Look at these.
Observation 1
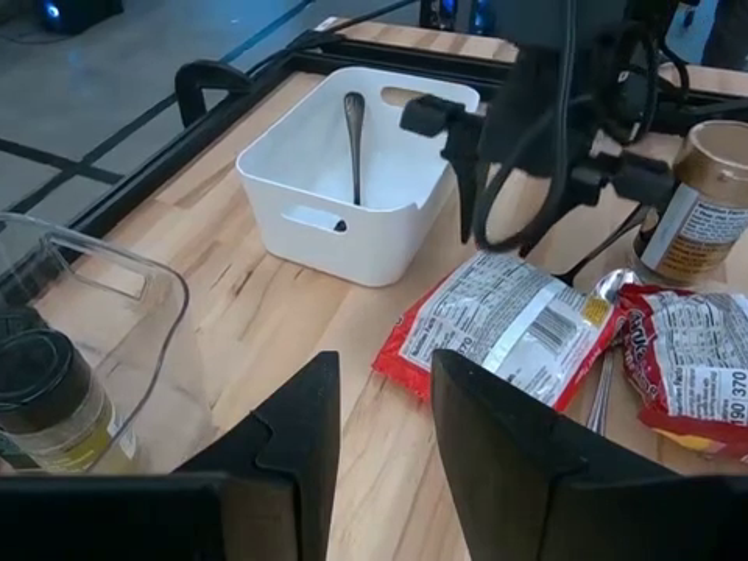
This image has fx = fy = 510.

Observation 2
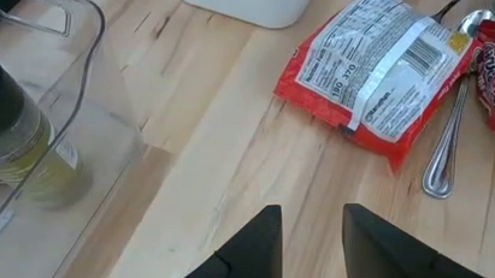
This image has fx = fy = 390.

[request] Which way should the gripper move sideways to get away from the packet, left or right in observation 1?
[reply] left
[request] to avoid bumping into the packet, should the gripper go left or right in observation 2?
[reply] left
